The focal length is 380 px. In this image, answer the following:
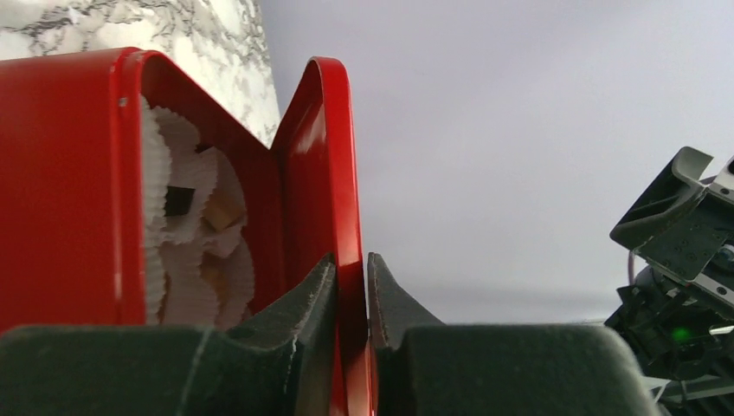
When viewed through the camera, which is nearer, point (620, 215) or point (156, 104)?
point (156, 104)

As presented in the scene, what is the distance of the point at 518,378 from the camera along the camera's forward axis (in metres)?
0.031

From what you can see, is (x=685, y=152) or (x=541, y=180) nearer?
(x=685, y=152)

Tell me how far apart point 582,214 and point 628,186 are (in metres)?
0.091

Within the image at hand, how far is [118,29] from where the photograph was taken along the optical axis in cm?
21.0

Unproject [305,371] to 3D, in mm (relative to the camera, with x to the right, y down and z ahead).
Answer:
(-12, 29, 68)

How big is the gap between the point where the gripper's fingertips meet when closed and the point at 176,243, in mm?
122

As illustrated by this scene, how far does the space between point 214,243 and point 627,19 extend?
2.162 ft

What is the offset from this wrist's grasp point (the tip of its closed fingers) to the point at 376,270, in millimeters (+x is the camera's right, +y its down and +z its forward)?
(9, 0, -31)

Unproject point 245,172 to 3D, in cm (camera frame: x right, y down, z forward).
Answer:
(-9.4, -3.0, 28.1)

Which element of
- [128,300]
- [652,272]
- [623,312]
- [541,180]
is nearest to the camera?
[128,300]

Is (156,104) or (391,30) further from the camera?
(391,30)

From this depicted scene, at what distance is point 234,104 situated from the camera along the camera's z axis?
0.378 metres

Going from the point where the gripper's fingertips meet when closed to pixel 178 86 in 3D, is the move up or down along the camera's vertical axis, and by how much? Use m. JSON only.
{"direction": "up", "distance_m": 0.076}

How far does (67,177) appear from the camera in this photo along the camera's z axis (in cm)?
12.0

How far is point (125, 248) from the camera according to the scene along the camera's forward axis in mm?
120

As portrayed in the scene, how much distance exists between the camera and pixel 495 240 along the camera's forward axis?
28.13 inches

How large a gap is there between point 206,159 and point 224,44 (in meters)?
0.199

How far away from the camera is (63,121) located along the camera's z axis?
12.1cm

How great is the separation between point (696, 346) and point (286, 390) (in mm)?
450

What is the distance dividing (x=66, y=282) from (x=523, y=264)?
0.744m

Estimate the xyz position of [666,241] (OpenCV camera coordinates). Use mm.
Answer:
(226, 22, 283)

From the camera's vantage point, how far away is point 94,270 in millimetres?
117

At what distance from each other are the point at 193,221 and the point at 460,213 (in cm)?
53.9

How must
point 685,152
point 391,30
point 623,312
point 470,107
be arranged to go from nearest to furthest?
point 685,152, point 623,312, point 391,30, point 470,107

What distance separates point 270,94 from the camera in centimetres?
52.7

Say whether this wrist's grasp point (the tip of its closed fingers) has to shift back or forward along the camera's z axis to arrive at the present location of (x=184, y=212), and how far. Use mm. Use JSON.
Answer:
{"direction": "forward", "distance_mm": 70}
